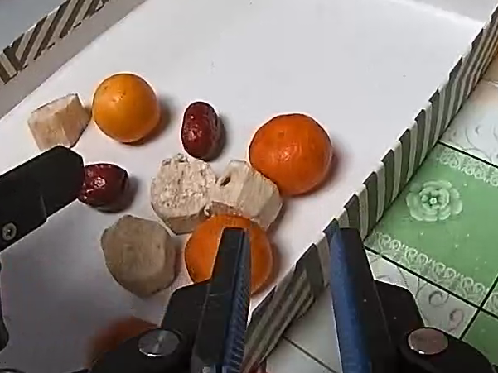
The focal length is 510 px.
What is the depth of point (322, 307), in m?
0.17
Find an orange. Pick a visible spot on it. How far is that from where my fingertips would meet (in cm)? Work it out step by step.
Where the fingertips would meet: at (285, 257), depth ≈ 12.9 cm
Orange: at (287, 150), depth ≈ 19.4 cm
Ahead = object depth - fingertip depth = 19.4 - 12.9 = 6.5 cm
Right of the fingertips ≈ 0.1 cm
Down from the fingertips ≈ -2.4 cm
Total distance = sqrt(ahead^2 + right^2 + down^2) = sqrt(6.5^2 + 0.1^2 + (-2.4)^2) = 6.9 cm
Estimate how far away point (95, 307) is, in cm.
18.6
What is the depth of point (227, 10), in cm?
30.9
